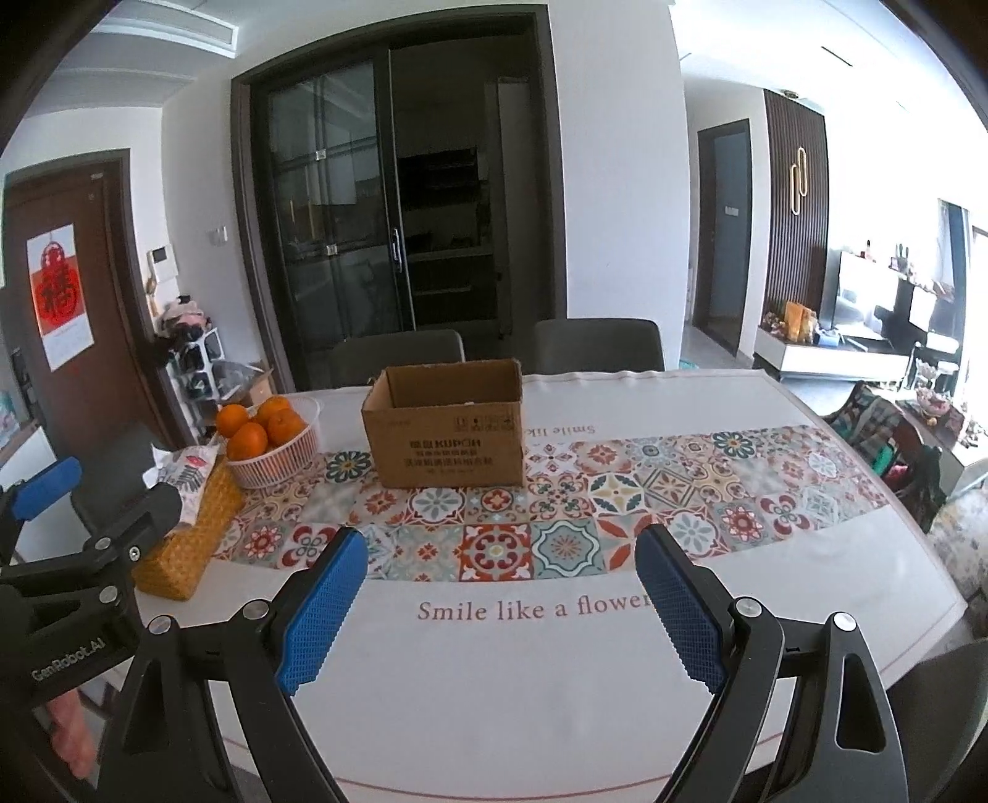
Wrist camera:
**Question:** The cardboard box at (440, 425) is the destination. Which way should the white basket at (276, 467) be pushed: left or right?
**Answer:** Right

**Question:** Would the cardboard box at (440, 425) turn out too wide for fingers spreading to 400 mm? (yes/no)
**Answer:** No

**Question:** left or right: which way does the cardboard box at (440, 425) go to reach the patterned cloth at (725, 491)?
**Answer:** Right

